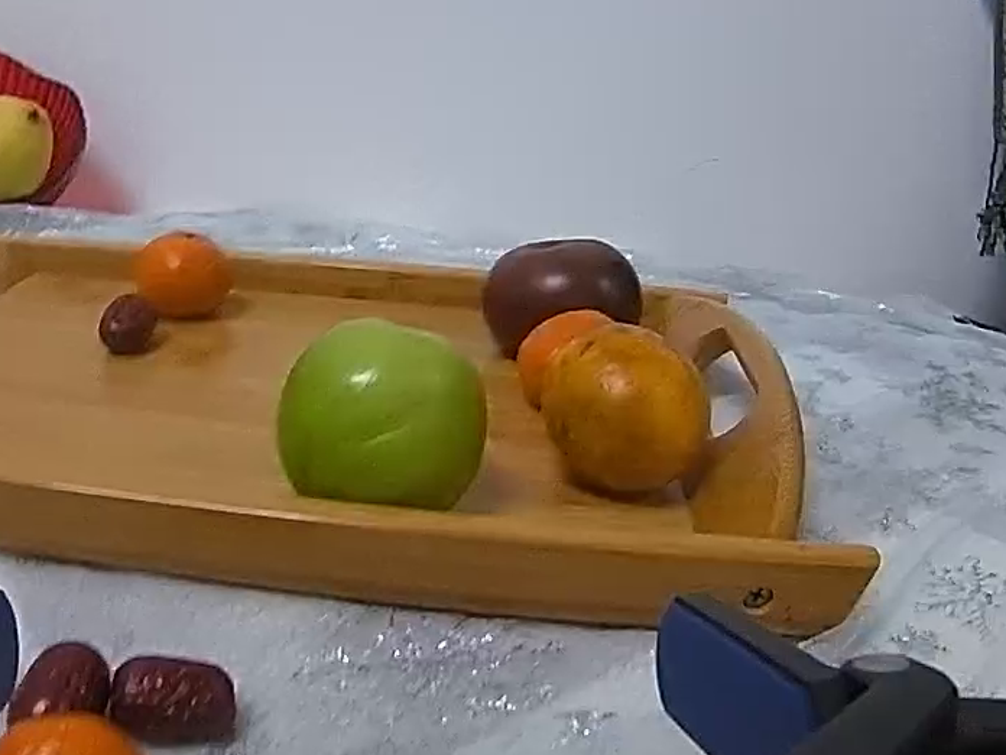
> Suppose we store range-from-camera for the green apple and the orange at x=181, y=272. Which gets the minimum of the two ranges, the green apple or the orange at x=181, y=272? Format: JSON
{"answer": "the green apple"}
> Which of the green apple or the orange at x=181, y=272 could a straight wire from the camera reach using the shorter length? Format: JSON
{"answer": "the green apple"}
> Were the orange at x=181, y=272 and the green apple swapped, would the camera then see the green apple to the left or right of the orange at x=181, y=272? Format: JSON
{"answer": "left"}
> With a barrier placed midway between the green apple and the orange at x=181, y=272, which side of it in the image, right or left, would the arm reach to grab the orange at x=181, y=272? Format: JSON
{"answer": "left"}
